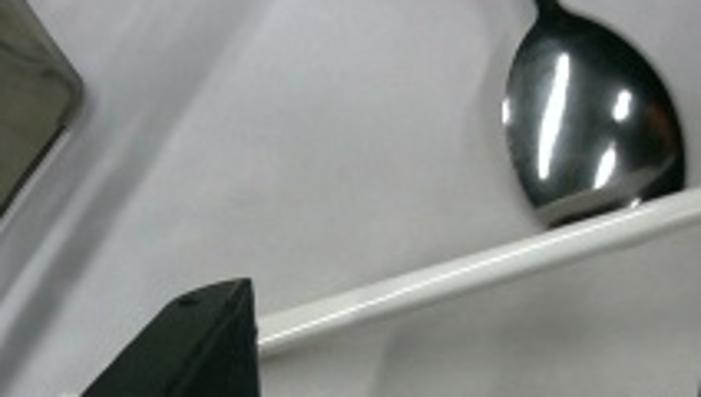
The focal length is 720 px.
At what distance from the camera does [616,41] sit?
15.1 centimetres

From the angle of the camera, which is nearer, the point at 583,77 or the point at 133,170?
the point at 583,77

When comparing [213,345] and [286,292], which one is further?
[286,292]

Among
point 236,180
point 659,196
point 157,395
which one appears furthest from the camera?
point 236,180

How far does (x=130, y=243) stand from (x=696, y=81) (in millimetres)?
133

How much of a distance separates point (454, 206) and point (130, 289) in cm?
7.1

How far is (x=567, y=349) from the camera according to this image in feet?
0.443

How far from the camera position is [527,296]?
14.2 centimetres

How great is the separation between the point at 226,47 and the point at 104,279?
0.213 ft

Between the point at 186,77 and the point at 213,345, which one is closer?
the point at 213,345

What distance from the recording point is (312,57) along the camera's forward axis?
18.1 centimetres

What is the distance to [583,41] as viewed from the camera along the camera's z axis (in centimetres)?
15.2

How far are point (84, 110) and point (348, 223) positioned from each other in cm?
7.3

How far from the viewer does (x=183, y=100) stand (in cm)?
18.0

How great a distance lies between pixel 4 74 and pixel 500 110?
105 mm

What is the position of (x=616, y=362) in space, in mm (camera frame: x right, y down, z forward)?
(52, 32, 132)

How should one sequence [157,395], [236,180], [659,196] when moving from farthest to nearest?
[236,180] > [659,196] > [157,395]

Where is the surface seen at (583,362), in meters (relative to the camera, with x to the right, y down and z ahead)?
(0.045, 0.032, 0.133)

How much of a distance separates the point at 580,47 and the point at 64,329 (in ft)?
0.404

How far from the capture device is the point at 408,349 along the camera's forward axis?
14.0 cm

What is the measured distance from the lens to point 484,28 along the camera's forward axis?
0.178 meters

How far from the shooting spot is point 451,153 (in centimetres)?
16.2

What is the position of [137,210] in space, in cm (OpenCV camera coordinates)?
(-4.7, 0.3, 16.6)
